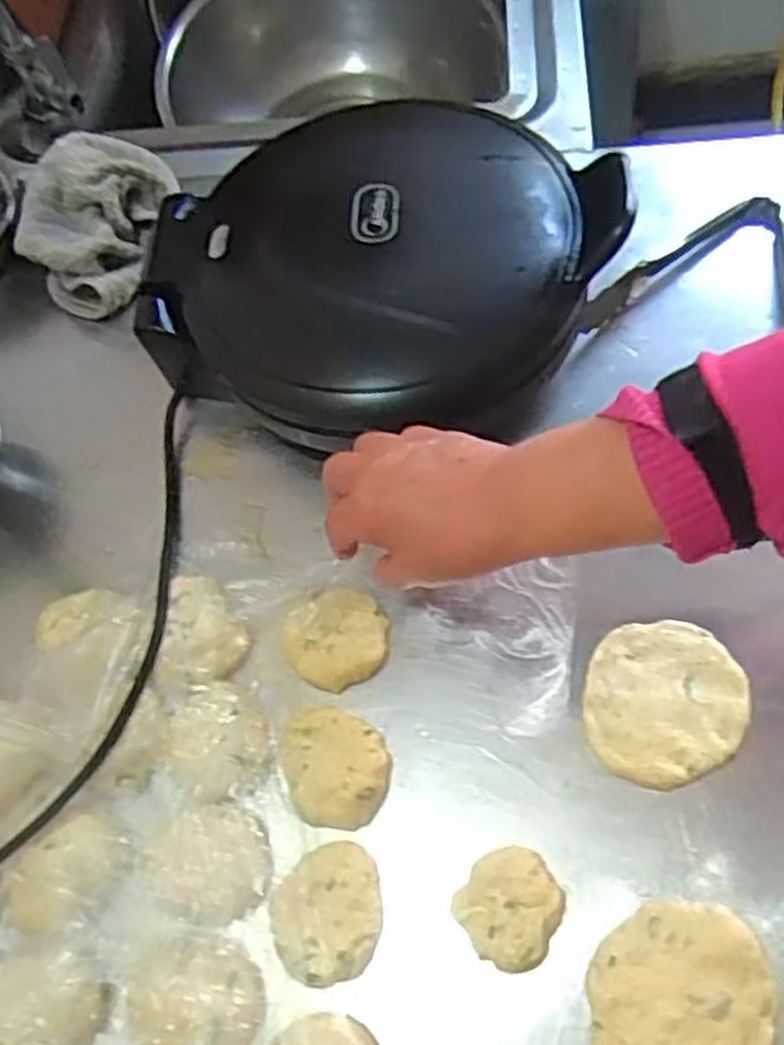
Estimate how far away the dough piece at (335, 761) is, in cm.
53.2
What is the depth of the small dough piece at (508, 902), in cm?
48.4
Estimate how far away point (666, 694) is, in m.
0.527
